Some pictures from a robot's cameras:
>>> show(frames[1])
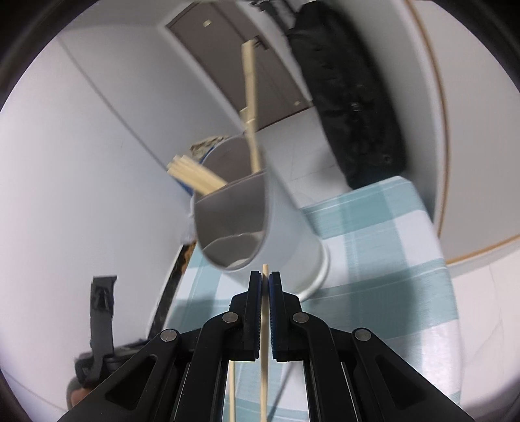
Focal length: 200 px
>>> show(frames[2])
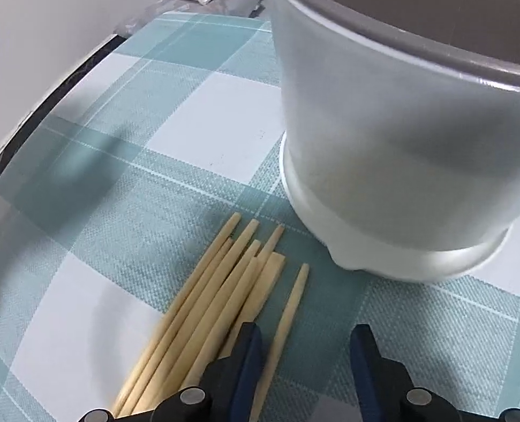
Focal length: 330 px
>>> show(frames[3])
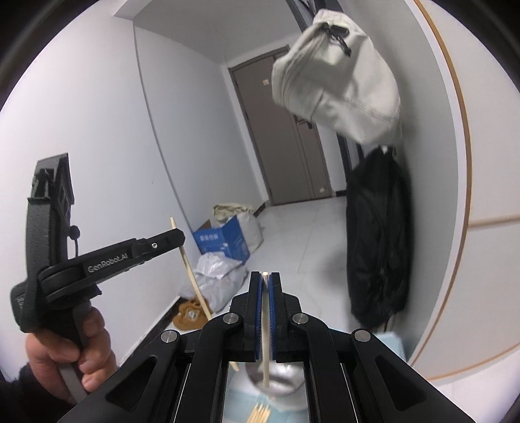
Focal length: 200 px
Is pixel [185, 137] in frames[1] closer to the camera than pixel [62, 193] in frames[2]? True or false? False
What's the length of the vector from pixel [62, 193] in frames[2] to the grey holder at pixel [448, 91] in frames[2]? About 19.7 cm
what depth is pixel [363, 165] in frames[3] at About 41.2 cm
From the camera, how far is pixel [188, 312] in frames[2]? About 12.9 cm
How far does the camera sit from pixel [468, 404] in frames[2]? About 9.5 cm
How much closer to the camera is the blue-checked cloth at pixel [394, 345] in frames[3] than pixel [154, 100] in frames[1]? 97.6 cm
